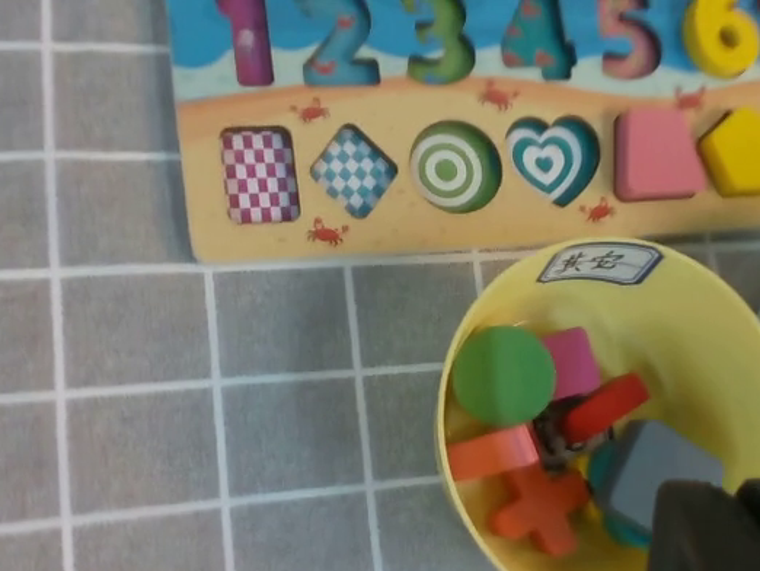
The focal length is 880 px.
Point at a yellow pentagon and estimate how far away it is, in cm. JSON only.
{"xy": [747, 152], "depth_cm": 33.9}
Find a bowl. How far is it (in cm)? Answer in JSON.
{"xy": [660, 316], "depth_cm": 30.3}
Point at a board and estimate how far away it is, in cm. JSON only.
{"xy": [353, 127], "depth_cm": 31.1}
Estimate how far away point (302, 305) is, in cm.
29.8
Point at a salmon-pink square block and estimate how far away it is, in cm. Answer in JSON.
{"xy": [660, 166], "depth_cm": 32.9}
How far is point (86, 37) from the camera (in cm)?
30.0
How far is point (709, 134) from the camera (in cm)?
33.9
